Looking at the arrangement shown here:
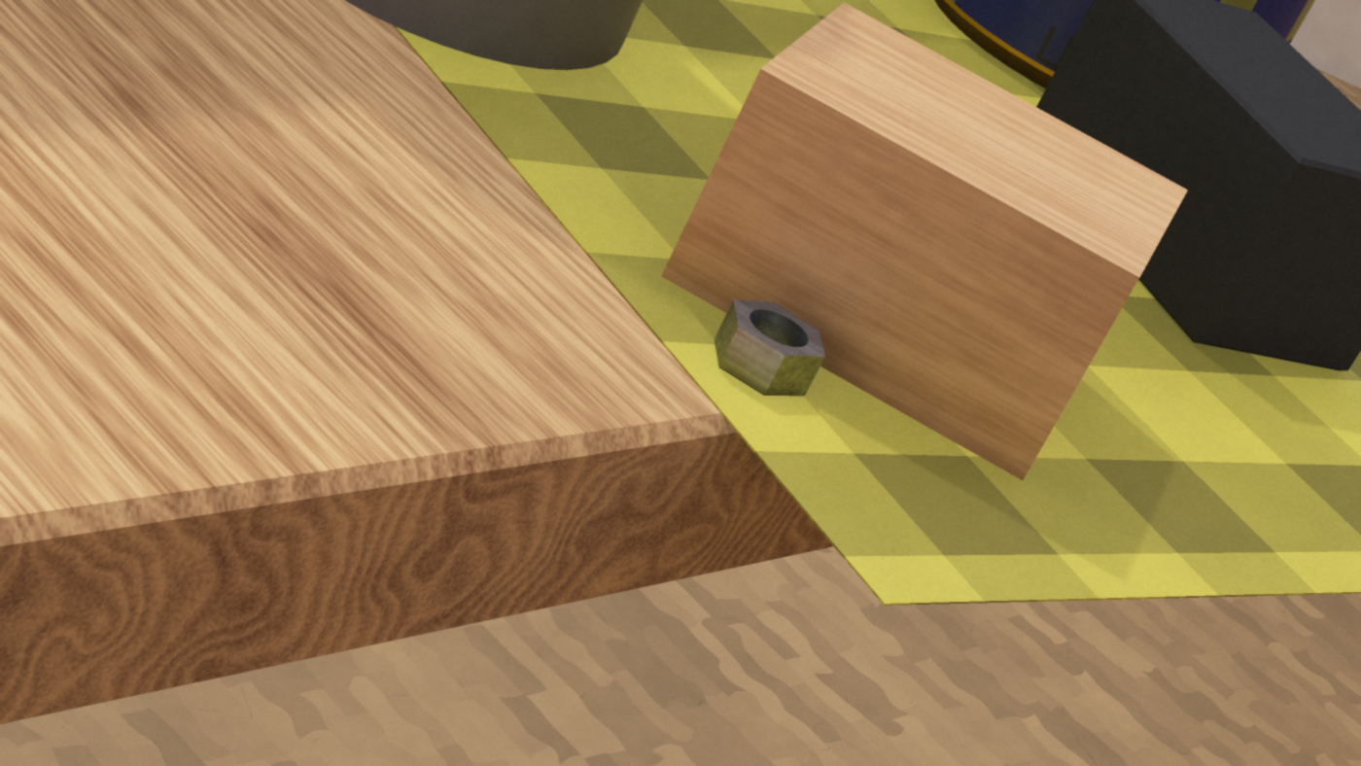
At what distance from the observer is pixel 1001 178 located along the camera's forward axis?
1.206 ft

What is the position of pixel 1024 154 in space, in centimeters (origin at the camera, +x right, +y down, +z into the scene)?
(4.8, -3.2, 38.0)

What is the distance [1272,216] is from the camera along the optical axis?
1.414 ft

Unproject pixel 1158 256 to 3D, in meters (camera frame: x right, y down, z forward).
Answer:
(0.080, -0.021, 0.452)

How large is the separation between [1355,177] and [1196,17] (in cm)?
5.2

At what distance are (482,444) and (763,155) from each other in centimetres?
7.0

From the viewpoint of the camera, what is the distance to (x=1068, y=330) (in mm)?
363

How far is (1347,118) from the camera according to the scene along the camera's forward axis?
1.499 feet

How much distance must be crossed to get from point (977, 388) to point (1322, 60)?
403.9 cm

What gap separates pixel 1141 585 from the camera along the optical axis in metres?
0.361

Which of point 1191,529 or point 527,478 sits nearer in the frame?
point 527,478

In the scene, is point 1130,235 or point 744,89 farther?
point 744,89

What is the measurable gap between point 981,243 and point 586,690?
5.362ft

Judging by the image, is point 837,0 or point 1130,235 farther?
point 837,0

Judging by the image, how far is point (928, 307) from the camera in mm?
368

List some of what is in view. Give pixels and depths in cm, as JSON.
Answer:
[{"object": "nut", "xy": [769, 348], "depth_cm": 35.9}, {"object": "box", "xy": [1238, 166], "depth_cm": 43.8}]

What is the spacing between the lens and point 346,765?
178.7 centimetres

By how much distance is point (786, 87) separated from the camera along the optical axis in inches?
14.34
